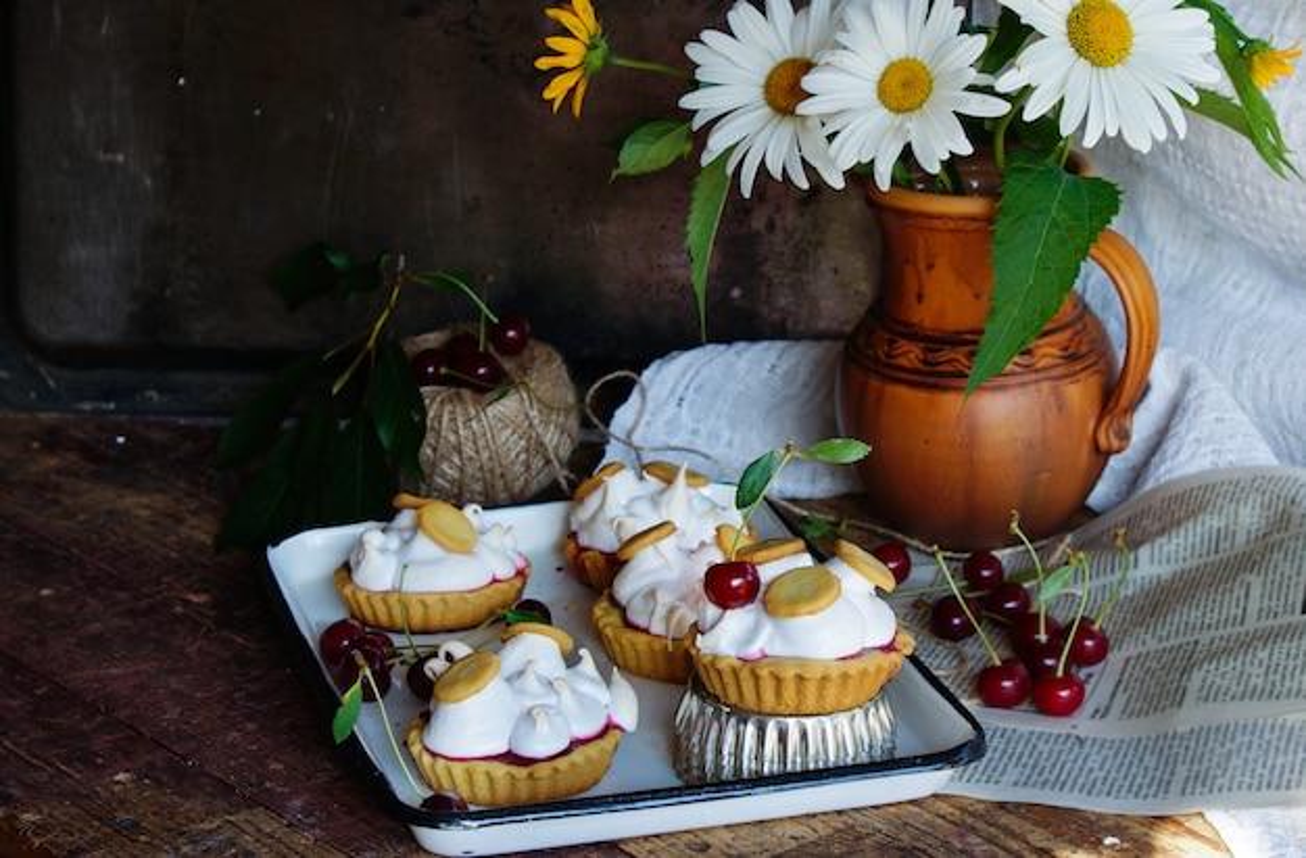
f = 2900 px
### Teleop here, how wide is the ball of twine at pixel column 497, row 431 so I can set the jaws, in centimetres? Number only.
8.6

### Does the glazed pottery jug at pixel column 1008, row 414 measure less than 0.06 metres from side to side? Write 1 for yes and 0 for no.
0

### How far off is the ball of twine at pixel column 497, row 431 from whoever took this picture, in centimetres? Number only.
130.7

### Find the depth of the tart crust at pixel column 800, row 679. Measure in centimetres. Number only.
104.0

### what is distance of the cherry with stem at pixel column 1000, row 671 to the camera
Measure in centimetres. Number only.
113.9

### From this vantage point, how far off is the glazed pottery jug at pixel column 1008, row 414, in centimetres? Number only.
121.4

